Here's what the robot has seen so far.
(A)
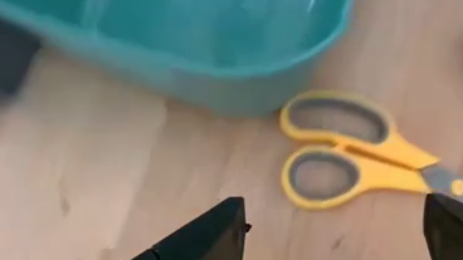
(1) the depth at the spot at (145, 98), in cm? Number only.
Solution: 26.5
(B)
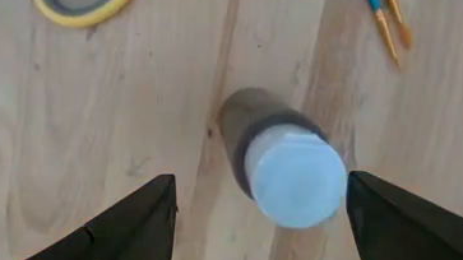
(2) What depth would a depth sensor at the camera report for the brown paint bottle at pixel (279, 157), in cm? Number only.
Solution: 11.7
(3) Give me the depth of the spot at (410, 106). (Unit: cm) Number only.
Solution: 22.1
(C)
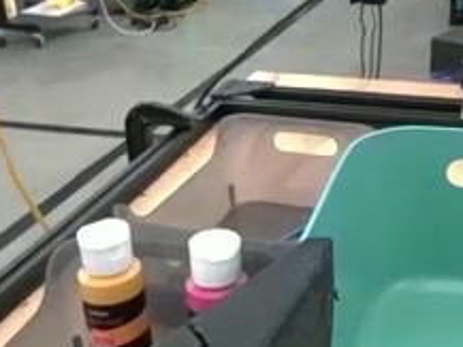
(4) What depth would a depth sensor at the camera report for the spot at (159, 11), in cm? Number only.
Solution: 473.4
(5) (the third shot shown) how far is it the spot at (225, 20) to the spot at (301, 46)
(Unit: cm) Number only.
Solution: 95.2
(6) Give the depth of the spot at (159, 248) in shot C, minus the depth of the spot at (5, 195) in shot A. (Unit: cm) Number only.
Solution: 16.9
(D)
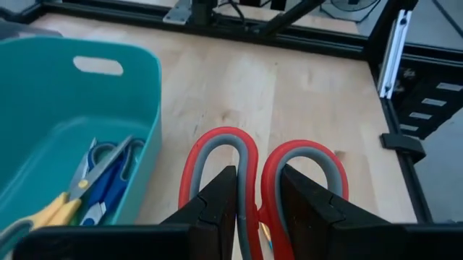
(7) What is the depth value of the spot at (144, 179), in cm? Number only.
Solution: 26.1
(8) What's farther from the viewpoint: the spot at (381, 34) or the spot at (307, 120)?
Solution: spot at (381, 34)
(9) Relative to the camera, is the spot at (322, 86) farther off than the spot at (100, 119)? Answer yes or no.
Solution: Yes
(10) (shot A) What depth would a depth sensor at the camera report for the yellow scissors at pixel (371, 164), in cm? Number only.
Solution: 23.4
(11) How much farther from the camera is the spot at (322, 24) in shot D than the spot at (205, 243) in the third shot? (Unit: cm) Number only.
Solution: 16.4
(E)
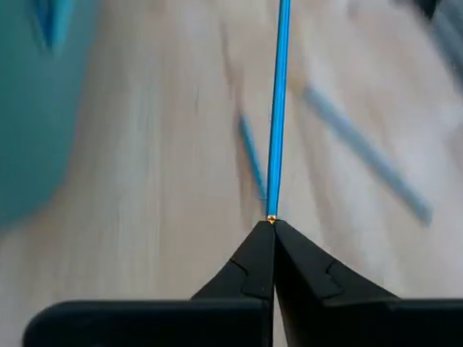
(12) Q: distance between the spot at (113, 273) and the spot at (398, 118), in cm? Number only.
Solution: 23.8
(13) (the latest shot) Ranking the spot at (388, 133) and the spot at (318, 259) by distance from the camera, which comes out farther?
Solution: spot at (388, 133)
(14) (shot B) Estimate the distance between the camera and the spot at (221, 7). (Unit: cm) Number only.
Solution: 20.0
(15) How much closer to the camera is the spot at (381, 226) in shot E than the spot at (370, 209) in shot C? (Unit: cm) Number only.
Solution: 26.5
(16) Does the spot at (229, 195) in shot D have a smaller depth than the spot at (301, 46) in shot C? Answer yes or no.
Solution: Yes
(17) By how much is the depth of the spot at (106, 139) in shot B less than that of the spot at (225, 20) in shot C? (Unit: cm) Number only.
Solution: 438.0
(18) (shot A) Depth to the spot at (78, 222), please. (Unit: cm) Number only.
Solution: 25.1
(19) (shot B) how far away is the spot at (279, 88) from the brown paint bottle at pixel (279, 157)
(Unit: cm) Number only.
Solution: 9.9
